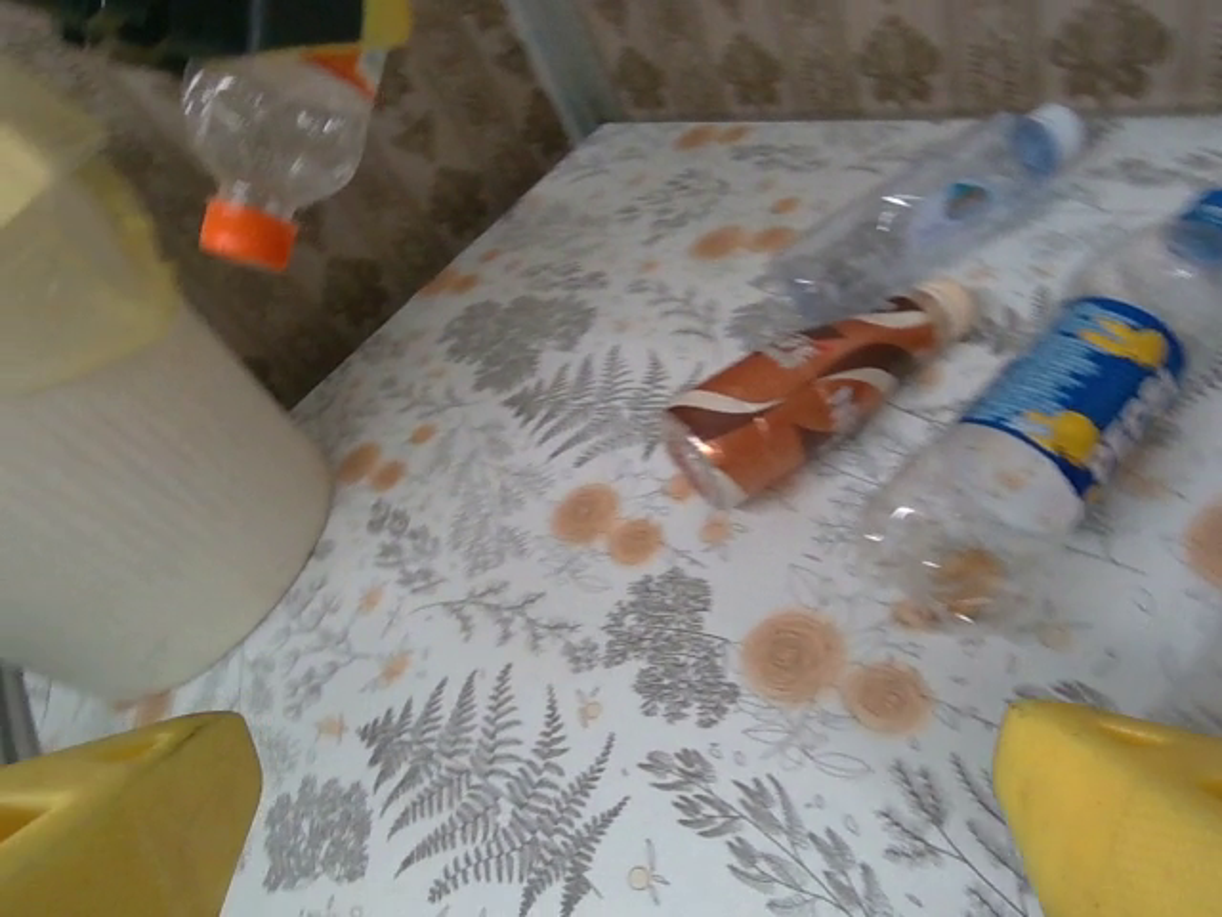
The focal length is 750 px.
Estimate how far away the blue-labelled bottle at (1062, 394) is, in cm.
26.3
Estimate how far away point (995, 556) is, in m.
0.27
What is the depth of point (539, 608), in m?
0.38
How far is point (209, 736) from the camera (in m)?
0.09
